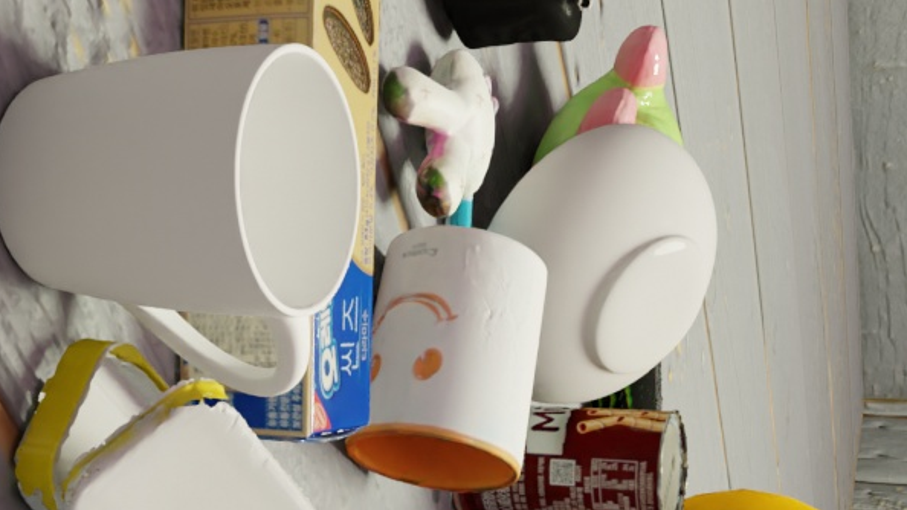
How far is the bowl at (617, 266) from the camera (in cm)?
81.2
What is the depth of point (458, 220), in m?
0.759
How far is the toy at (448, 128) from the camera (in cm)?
72.2
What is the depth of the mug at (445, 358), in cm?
66.5
